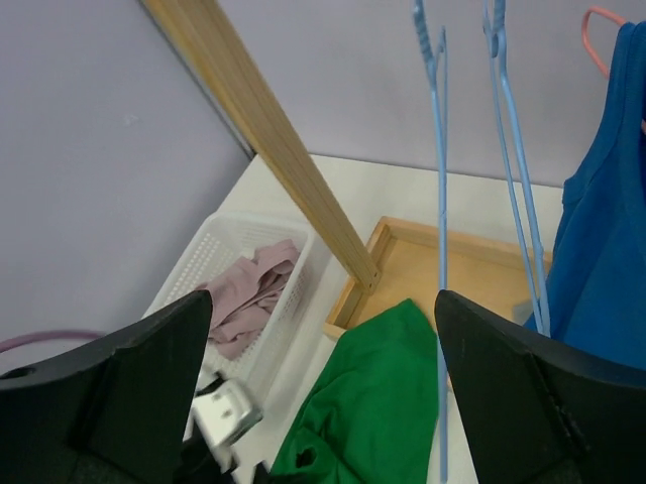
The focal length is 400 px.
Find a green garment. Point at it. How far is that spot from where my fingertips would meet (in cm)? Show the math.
Where the fingertips would meet: at (322, 297), depth ≈ 14.9 cm
Green garment: at (364, 424), depth ≈ 56.3 cm
Forward = object depth − fingertip depth = 56.3 − 14.9 = 41.4 cm
Right of the fingertips ≈ 5.6 cm
Down from the fingertips ≈ 23.5 cm
Total distance = √(forward² + right² + down²) = √(41.4² + 5.6² + 23.5²) = 47.9 cm
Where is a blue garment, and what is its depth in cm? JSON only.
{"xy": [598, 274], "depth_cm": 37.2}
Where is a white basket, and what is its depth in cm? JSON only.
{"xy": [229, 236], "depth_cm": 82.5}
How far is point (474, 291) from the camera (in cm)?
63.3
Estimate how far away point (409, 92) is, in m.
0.66
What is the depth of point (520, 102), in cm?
58.2
